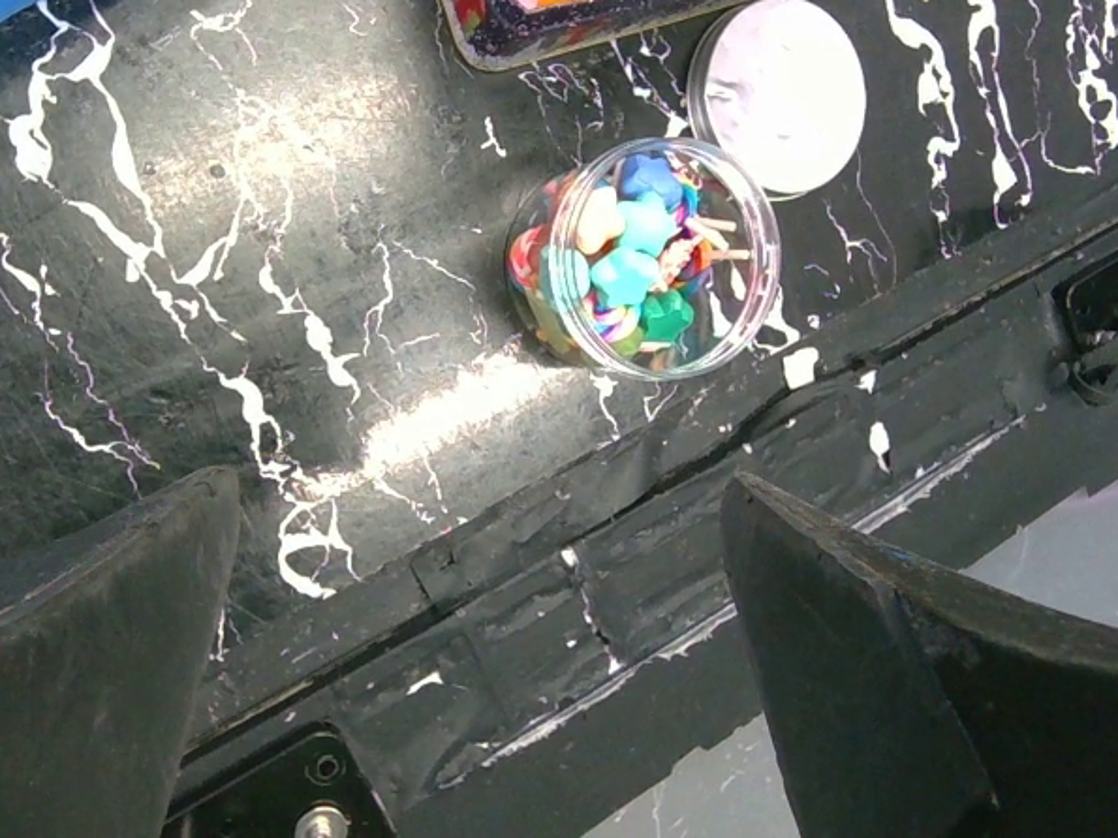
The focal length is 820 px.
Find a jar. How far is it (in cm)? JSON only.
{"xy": [645, 237], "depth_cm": 28.2}
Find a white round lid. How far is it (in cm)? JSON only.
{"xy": [782, 100], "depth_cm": 34.4}
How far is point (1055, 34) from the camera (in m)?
0.404
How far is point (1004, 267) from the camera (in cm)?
40.8
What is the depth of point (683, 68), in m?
0.339
